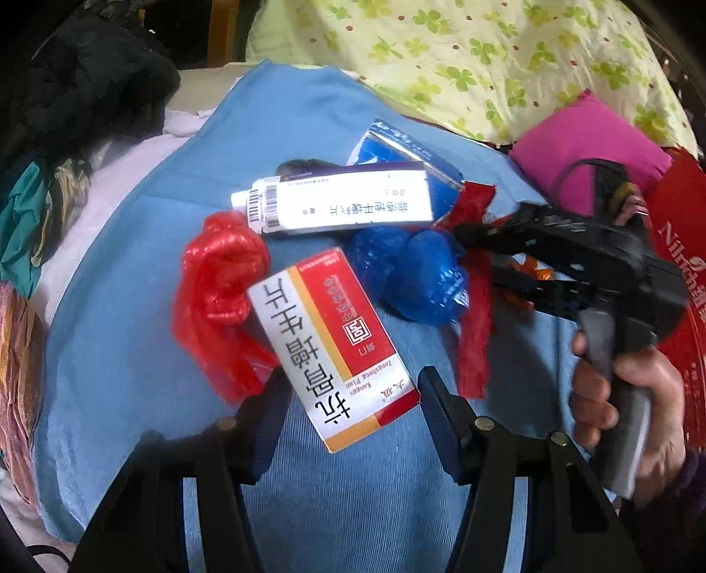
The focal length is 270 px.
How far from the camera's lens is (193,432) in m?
0.126

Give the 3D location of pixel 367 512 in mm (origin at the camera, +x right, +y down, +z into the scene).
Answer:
(9, 120, 121)

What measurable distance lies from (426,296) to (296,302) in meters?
0.086

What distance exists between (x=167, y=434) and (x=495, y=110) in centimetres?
102.4

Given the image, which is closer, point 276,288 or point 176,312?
point 276,288

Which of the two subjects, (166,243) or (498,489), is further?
(166,243)

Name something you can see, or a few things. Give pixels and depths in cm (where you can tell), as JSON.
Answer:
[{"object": "blue carton", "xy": [397, 146], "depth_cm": 17.2}, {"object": "pink cushion", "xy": [583, 146]}, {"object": "white tube box", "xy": [344, 203], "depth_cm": 17.2}, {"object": "crumpled red bag", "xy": [216, 282], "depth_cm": 14.6}, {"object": "blue blanket", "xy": [133, 353], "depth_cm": 13.8}, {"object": "floral quilt", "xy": [486, 57]}]

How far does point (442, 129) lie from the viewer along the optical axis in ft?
1.879

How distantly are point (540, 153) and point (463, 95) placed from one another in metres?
0.330

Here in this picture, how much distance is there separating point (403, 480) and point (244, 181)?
302 mm

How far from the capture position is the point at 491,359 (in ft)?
0.625

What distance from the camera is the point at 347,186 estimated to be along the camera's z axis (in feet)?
0.549

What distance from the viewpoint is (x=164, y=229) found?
196 mm

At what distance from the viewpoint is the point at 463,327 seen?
0.597ft

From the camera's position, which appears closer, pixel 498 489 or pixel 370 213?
pixel 498 489

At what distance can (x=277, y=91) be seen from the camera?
37.0 centimetres

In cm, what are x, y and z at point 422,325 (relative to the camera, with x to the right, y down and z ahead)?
(5.3, 1.7, 19.8)

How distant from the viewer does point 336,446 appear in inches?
3.98
